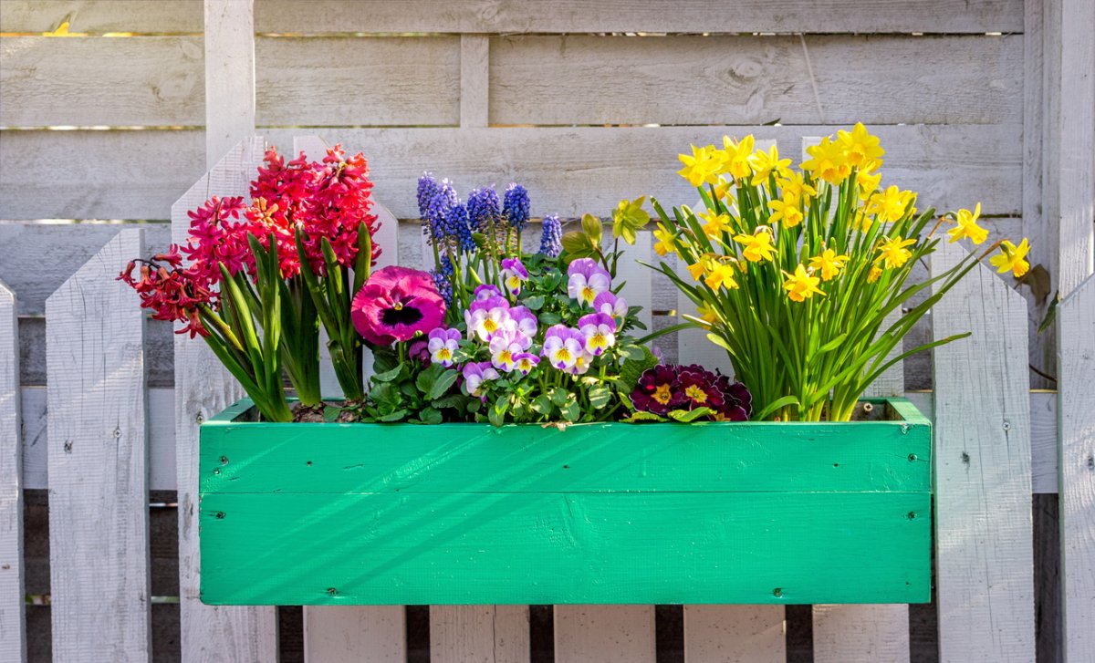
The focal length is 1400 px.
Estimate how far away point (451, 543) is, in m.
1.155
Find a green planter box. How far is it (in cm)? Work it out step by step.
Location: (568, 513)
Edge pixels: (201, 513), (929, 513)
Size in the image = 929 - 201 = 728 px
Physical size ≈ 60.0 cm
Depth = focal length * physical size / size in the image = 1400 * 60.0 / 728 = 115.4 cm
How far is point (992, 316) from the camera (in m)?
1.308
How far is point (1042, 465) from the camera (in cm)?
133.1
